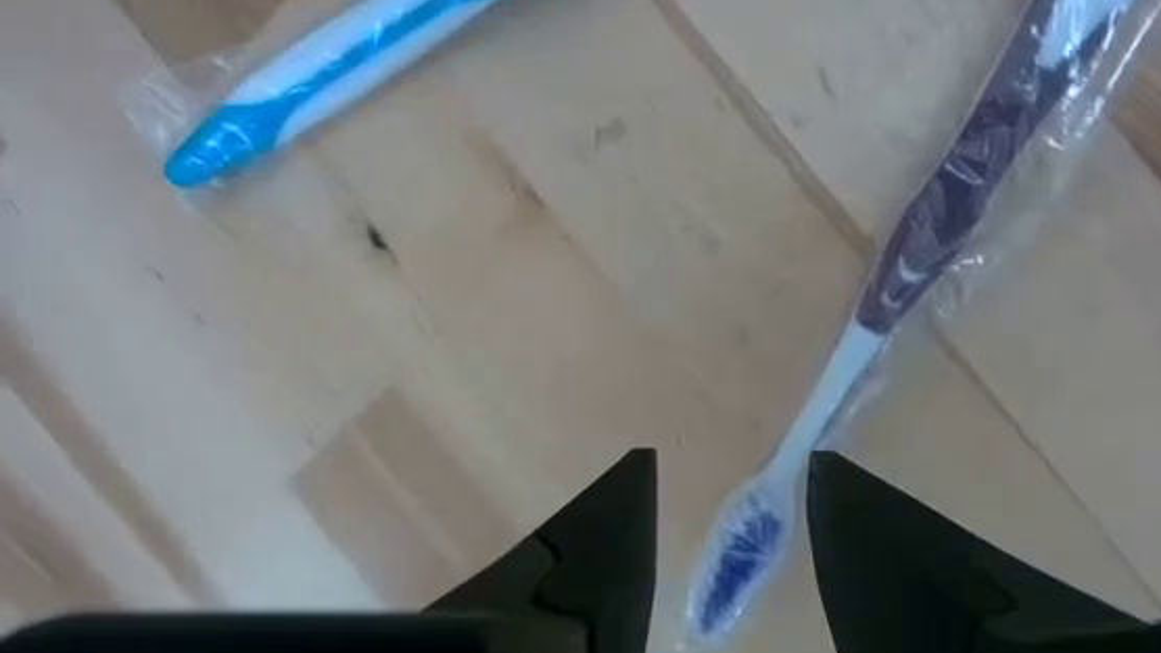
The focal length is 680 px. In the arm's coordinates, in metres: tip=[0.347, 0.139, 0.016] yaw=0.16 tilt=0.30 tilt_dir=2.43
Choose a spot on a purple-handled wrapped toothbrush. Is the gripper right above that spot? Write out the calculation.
Purple-handled wrapped toothbrush: pixel (961, 174)
Spot straight below the gripper: (746, 439)
Gap right in the image ~ 0.037 m
Gap up in the image ~ 0.050 m
Image right, in the arm's axes = (cos(yaw), sin(yaw)) = (cos(0.16), sin(0.16)) = (0.987, 0.159)
Image up, in the arm's axes = (-sin(yaw), cos(yaw)) = (-0.159, 0.987)
Move = gap right * image right + gap up * image up = 0.037 * (0.987, 0.159) + 0.050 * (-0.159, 0.987) = (0.029, 0.055) m
Goal = tip + move = (0.347, 0.139) + (0.029, 0.055) = (0.376, 0.194) m
Distance to move = sqrt(0.029**2 + 0.055**2) = 0.062 m
Lined up (within 0.02 m)? 0.062 >= 0.02, so no
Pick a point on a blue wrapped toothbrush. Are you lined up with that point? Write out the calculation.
Blue wrapped toothbrush: pixel (316, 78)
Spot straight below the gripper: (746, 439)
Gap right in the image ~ -0.086 m
Gap up in the image ~ 0.072 m
Image right, in the arm's axes = (cos(yaw), sin(yaw)) = (cos(0.16), sin(0.16)) = (0.987, 0.159)
Image up, in the arm's axes = (-sin(yaw), cos(yaw)) = (-0.159, 0.987)
Move = gap right * image right + gap up * image up = -0.086 * (0.987, 0.159) + 0.072 * (-0.159, 0.987) = (-0.096, 0.057) m
Goal = tip + move = (0.347, 0.139) + (-0.096, 0.057) = (0.251, 0.196) m
Distance to move = sqrt((-0.096)**2 + 0.057**2) = 0.112 m
Lined up (within 0.02 m)? 0.112 >= 0.02, so no
